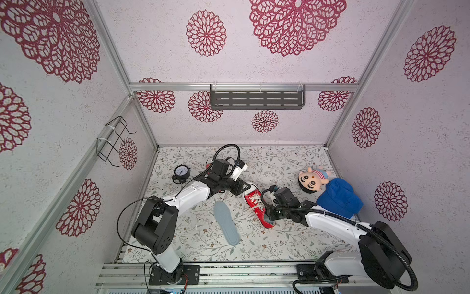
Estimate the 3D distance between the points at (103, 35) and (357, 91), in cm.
121.3
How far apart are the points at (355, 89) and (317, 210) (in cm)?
75.3
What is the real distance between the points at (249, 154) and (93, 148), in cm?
81.1
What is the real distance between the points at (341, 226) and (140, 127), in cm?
112.2
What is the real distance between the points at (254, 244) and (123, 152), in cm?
79.3
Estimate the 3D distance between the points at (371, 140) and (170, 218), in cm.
98.8
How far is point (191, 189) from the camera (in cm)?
59.0
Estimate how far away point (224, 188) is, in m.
0.76
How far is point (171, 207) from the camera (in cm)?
48.2
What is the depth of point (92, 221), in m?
0.72
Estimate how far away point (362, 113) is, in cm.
96.1
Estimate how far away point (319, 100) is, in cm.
104.0
